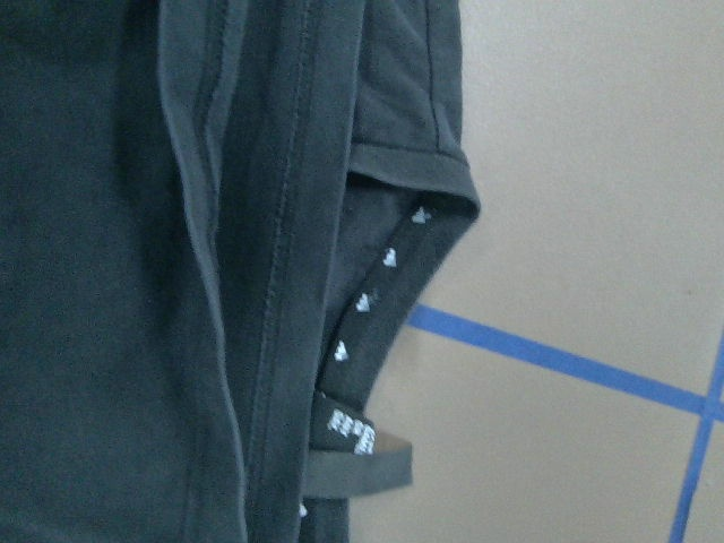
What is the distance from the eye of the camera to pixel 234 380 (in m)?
0.176

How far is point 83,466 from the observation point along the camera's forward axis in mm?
166

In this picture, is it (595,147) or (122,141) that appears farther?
(595,147)

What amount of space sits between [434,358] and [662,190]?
0.143 meters

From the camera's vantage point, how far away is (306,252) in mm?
192

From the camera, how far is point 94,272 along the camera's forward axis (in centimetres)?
16.8

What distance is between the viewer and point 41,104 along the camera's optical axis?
0.164 metres

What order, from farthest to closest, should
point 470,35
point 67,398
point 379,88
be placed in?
point 470,35, point 379,88, point 67,398

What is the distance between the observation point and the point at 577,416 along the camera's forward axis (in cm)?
24.0

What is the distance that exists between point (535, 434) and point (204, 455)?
143 mm

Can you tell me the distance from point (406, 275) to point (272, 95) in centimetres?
8.3

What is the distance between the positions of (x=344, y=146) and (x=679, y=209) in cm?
17.7

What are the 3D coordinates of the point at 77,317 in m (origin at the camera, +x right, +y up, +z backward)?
(-0.091, -0.015, -0.166)

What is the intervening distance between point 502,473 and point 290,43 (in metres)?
0.195

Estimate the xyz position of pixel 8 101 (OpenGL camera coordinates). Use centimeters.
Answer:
(-11.0, 5.2, -16.1)

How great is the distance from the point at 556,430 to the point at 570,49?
6.75 inches

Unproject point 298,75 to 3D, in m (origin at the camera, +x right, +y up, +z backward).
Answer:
(-0.023, 0.069, -0.186)

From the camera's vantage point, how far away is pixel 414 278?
0.205 m

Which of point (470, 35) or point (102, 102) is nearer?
point (102, 102)

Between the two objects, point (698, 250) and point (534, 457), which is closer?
point (534, 457)

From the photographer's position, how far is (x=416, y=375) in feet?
0.699

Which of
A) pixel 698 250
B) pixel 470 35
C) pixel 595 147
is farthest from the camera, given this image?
pixel 698 250

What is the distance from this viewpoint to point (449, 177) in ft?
0.647
